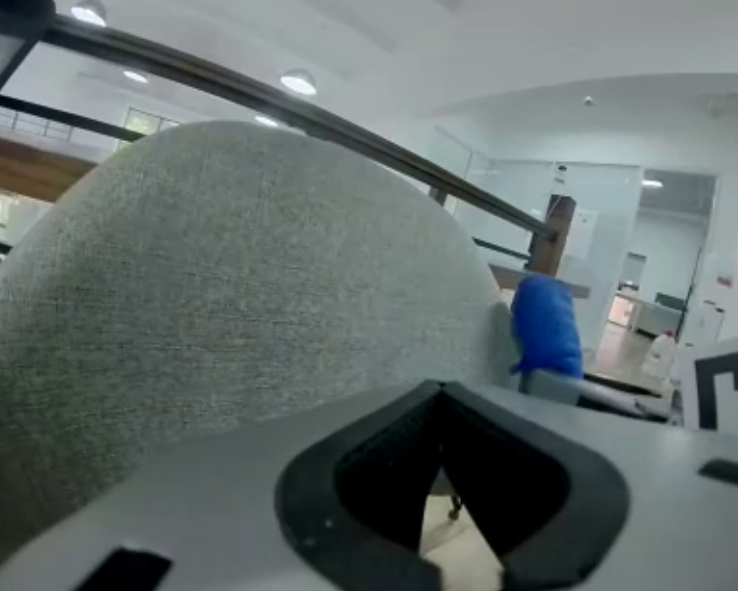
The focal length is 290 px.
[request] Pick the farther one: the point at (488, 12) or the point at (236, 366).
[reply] the point at (488, 12)
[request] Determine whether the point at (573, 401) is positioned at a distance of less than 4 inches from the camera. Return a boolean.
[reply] false
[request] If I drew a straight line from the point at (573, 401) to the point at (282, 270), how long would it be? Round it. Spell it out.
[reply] eight inches
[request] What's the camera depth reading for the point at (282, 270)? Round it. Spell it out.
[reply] seven inches
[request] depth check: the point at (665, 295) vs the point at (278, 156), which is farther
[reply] the point at (665, 295)
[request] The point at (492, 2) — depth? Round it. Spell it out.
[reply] seventy-seven inches
